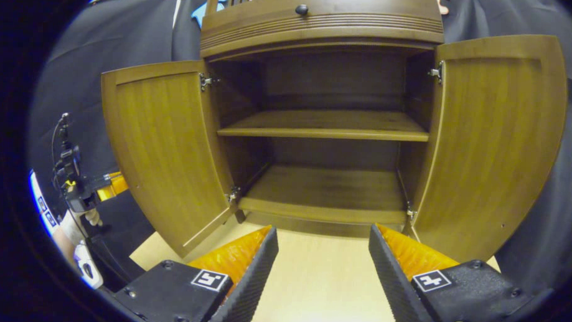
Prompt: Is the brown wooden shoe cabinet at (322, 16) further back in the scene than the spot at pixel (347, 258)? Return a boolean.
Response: false

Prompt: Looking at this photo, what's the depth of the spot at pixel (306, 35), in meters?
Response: The depth is 0.320 meters.

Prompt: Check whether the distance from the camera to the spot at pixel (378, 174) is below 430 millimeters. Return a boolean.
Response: false

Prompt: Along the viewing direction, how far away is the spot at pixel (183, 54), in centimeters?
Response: The camera is 72.5 centimeters from the spot at pixel (183, 54).

